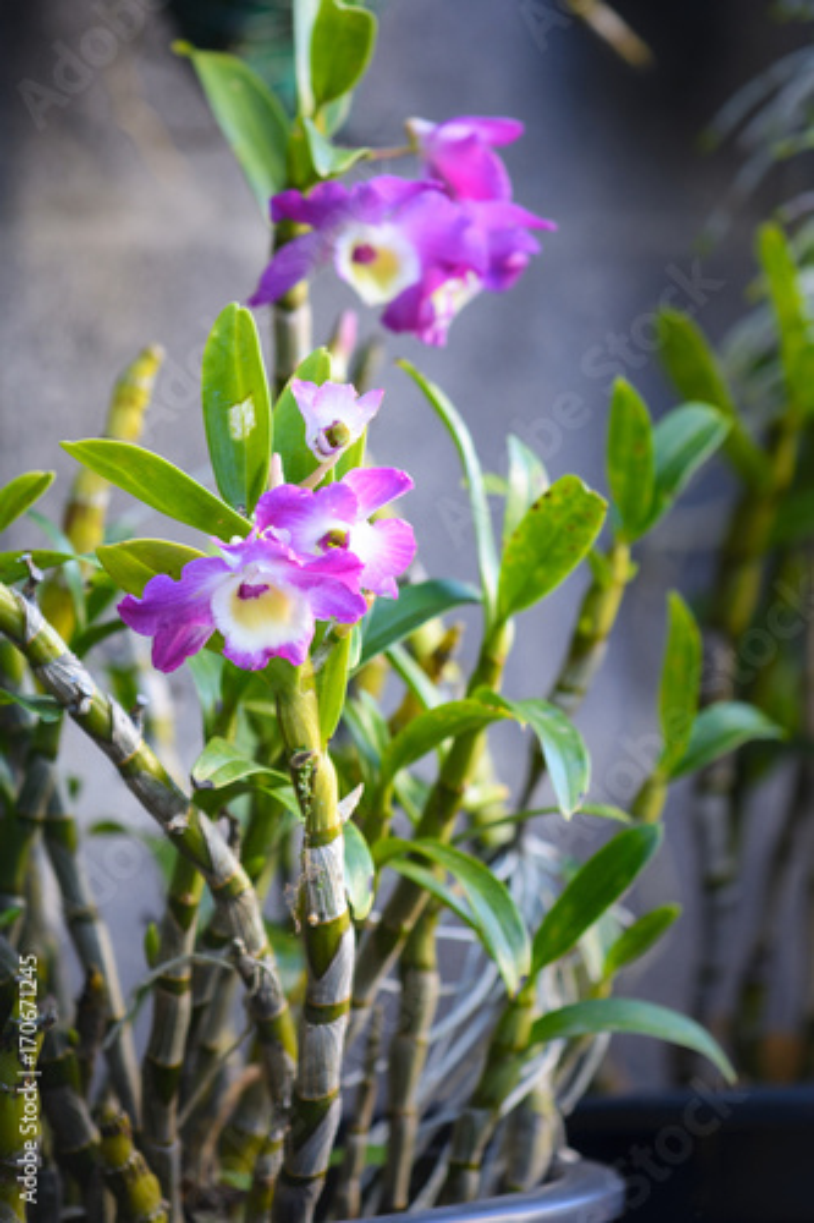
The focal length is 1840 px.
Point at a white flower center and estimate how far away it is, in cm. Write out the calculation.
Location: (377, 262)
Endpoints: (341, 236), (409, 284)
Span in the image = √((409 - 341)² + (284 - 236)²) = 83 px
True span ≈ 2.5 cm
Distance = focal length × true span / span in the image = 1840 × 2.5 / 83 = 55.4 cm
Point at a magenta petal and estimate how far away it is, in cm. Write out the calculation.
Location: (385, 554)
Endpoints: (380, 593), (387, 519)
Span in the image = √((387 - 380)² + (593 - 519)²) = 74 px
True span ≈ 1.8 cm
Distance = focal length × true span / span in the image = 1840 × 1.8 / 74 = 44.8 cm
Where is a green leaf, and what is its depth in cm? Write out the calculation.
Location: (473, 485)
Endpoints: (414, 365), (492, 620)
Span in the image = √((492 - 414)² + (620 - 365)²) = 267 px
True span ≈ 7.8 cm
Distance = focal length × true span / span in the image = 1840 × 7.8 / 267 = 53.8 cm
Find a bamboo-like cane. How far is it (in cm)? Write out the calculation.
Location: (438, 827)
Endpoints: (350, 1038), (507, 627)
Span in the image = √((507 - 350)² + (1038 - 627)²) = 440 px
True span ≈ 12.9 cm
Distance = focal length × true span / span in the image = 1840 × 12.9 / 440 = 53.9 cm
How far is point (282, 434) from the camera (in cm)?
47.8
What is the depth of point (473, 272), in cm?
55.0
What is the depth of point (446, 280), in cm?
54.6
